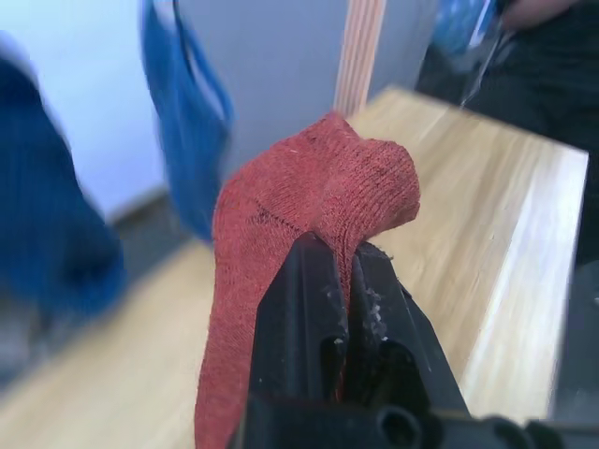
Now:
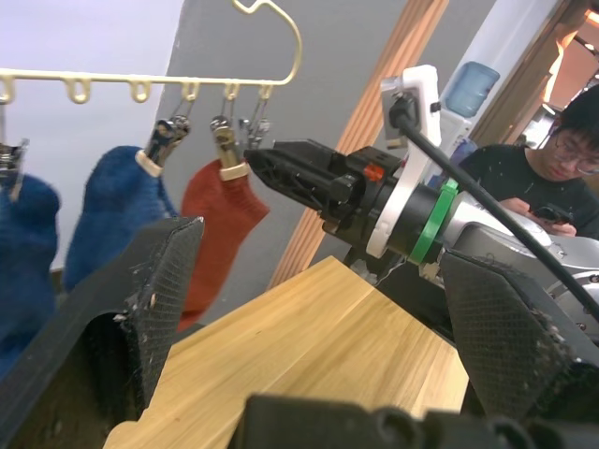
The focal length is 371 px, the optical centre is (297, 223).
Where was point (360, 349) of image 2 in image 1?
[447, 168]
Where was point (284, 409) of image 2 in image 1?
on the gripper
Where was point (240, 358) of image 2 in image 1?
hidden
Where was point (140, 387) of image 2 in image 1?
on the gripper
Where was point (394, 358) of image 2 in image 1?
[489, 167]
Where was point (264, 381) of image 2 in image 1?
hidden
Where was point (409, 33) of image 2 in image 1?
out of view
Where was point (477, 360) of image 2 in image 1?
on the gripper
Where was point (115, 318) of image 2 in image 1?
on the gripper
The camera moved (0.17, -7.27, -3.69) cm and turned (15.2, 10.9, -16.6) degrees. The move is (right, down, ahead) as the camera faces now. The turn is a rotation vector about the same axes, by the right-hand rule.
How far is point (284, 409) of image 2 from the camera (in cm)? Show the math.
Same point in image 1: it moves with the camera, so can't triangulate
Depth ≈ 4.6 cm
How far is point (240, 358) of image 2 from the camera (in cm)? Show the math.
Same point in image 1: hidden, so can't triangulate
Depth ≈ 41.6 cm
